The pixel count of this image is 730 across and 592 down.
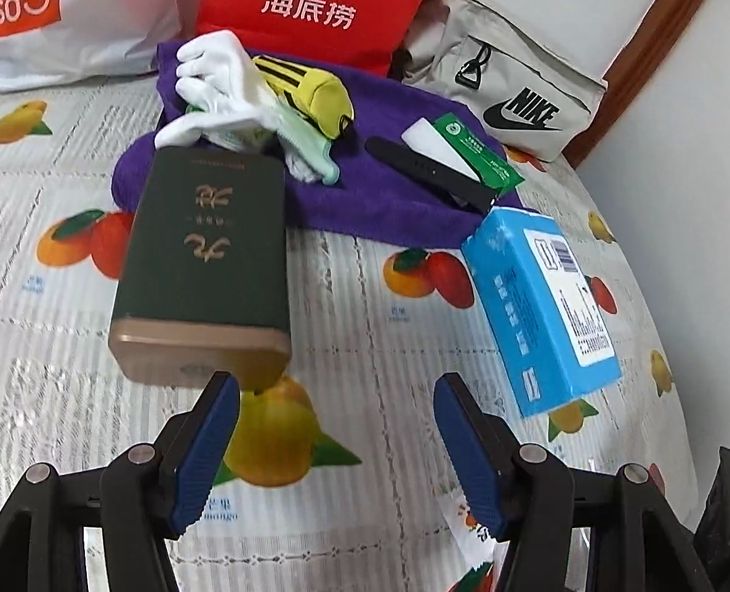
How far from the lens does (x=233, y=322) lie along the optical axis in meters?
0.15

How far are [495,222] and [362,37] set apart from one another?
0.25 meters

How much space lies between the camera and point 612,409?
30.5 cm

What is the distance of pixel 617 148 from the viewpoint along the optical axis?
1.966 feet

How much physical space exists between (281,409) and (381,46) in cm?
37.8

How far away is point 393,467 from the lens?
204mm

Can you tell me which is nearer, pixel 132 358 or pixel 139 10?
pixel 132 358

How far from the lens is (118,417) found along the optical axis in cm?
15.7

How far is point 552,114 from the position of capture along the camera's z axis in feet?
1.46

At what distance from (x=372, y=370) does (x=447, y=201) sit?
0.618 ft

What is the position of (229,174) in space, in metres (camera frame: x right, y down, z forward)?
(-0.071, -0.064, 0.183)

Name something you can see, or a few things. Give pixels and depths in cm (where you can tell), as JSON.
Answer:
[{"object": "dark green tin", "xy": [201, 260], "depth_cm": 15.4}, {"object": "beige Nike pouch", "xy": [514, 83], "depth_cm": 40.1}, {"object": "yellow pouch", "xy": [311, 94], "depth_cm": 24.0}, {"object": "purple towel", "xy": [343, 200], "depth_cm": 24.9}, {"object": "green-white packet", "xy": [466, 150]}, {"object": "black strap", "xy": [430, 168], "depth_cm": 31.6}]

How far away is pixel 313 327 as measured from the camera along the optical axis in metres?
0.23

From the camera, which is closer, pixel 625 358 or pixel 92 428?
pixel 92 428

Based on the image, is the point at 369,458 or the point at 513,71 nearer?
the point at 369,458

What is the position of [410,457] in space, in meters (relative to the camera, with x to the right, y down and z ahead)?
(0.028, 0.097, 0.211)

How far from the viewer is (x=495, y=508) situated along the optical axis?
0.07 metres

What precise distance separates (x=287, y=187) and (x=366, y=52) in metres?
0.24
